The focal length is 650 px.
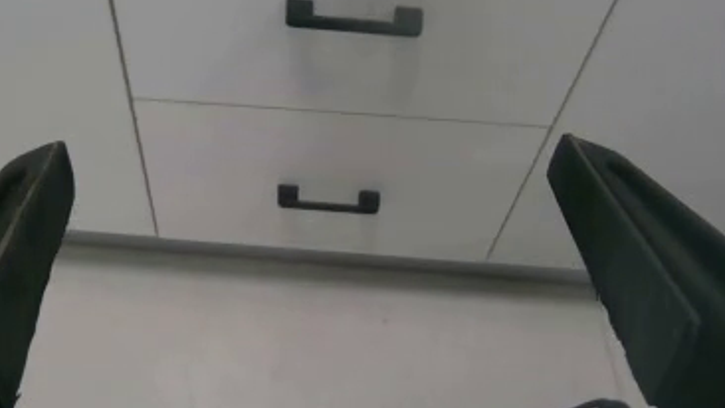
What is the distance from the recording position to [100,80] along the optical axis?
48.4 centimetres

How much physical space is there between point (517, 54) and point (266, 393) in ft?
1.343

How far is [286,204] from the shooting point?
1.920ft

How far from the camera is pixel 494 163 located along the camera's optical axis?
569 millimetres

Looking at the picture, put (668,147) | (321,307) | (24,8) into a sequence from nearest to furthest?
(24,8) < (668,147) < (321,307)

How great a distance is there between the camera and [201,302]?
0.712 m

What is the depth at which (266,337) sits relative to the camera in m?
0.703

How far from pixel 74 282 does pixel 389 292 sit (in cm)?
35.8

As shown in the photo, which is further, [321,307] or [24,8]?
[321,307]

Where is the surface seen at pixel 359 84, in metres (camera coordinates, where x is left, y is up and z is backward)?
(0.004, 0.091, -0.495)

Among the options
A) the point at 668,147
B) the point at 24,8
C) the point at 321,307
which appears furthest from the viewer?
the point at 321,307

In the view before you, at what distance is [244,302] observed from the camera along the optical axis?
28.39 inches

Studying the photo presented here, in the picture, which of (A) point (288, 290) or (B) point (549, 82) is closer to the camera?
(B) point (549, 82)

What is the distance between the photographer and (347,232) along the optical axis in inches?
25.11

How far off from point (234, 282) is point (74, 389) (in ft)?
0.670

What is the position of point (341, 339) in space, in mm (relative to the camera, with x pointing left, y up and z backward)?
(26, -146, -718)

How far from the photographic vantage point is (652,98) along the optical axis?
0.519m

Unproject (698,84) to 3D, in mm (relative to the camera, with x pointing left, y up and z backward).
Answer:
(-240, 88, -511)

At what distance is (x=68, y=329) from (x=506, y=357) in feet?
1.555

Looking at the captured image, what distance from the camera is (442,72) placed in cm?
49.0

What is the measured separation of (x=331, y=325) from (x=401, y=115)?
0.294 meters

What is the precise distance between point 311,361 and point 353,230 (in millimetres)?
160

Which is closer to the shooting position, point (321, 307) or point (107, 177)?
point (107, 177)
